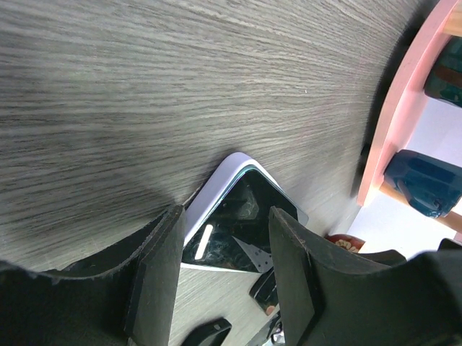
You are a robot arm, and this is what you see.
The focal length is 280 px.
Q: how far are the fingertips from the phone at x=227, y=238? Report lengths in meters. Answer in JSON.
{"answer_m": 0.039}
